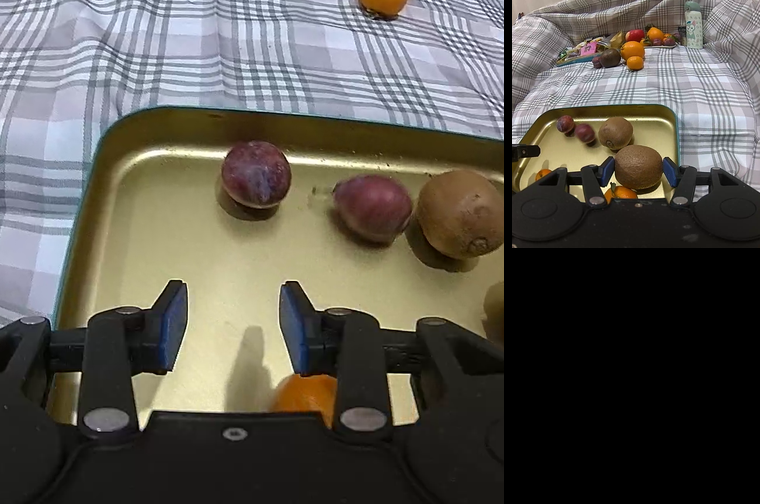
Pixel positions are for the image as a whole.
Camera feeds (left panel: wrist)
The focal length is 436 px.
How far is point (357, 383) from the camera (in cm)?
7.0
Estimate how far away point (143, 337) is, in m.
0.10
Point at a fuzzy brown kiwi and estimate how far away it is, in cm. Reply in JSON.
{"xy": [463, 213], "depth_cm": 21.4}
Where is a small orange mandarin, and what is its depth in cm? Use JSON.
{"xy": [303, 393], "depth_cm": 15.6}
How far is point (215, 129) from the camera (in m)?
0.26
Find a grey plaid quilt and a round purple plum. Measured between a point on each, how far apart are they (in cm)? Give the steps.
Grey plaid quilt: at (58, 42), depth ~ 29.2 cm
Round purple plum: at (256, 175), depth ~ 22.8 cm
Offset in the image plane ~ 17.5 cm
Depth offset = 29.2 - 22.8 = 6.4 cm
Distance = sqrt(offset in the image plane**2 + depth offset**2) = sqrt(17.5**2 + 6.4**2) = 18.6 cm
